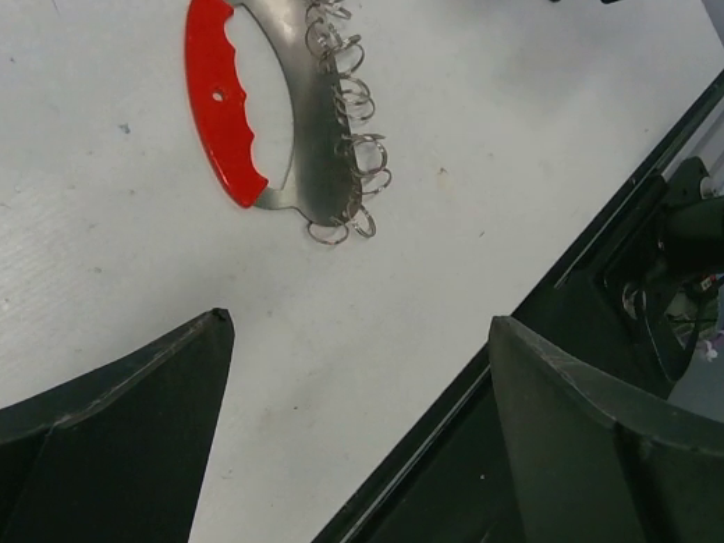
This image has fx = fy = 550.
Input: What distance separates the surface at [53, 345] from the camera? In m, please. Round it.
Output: roughly 0.24 meters
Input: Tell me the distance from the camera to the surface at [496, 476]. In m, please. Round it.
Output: roughly 0.35 meters
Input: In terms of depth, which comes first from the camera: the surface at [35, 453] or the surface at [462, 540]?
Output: the surface at [35, 453]
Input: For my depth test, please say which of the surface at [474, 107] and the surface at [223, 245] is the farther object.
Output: the surface at [474, 107]
